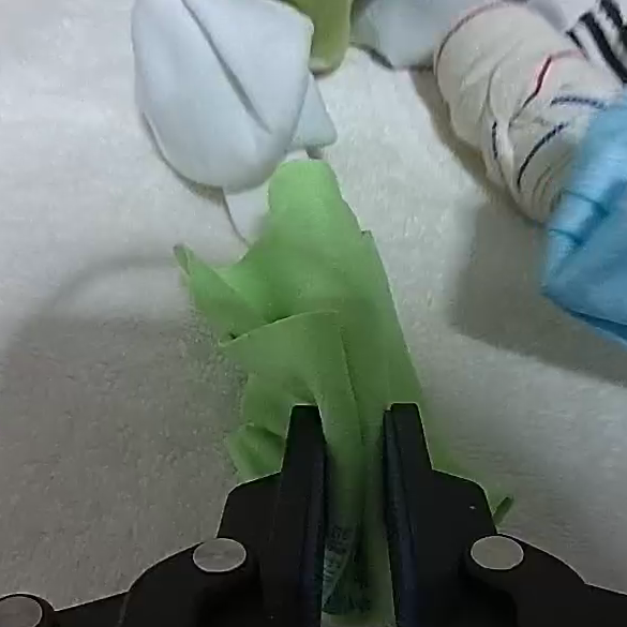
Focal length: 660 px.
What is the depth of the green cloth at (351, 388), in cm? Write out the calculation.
Actual size: about 3.7 cm
Edge pixels: (242, 417), (415, 372)
Size in pixels = sqrt((415 - 242)^2 + (417 - 372)^2) = 179 px
Depth = focal length * actual size / size in pixels = 660 * 3.7 / 179 = 13.6 cm
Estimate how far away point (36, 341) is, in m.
0.146
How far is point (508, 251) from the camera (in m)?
0.187
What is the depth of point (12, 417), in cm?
13.2
